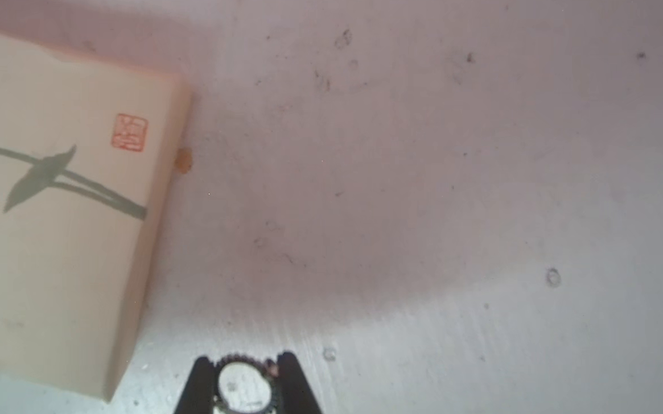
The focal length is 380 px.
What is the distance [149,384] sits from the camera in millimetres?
129

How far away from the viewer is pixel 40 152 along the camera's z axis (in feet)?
0.293

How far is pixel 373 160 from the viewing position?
0.137 meters

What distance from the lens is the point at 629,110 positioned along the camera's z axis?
156 mm

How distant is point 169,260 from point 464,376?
0.109 meters

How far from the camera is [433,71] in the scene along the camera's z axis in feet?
0.453

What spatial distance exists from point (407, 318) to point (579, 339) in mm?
61

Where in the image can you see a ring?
(249,412)

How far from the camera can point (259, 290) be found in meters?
0.134

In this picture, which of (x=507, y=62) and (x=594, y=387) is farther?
(x=594, y=387)

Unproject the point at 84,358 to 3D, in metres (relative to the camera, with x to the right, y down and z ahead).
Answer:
(-0.069, 0.040, 0.100)

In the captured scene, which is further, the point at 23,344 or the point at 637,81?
the point at 637,81

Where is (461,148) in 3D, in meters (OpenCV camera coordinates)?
(0.043, -0.020, 0.144)

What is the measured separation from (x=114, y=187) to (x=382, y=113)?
9.0 centimetres

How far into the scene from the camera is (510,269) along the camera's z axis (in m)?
0.153

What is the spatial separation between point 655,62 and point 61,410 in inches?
9.19

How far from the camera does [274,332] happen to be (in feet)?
0.450
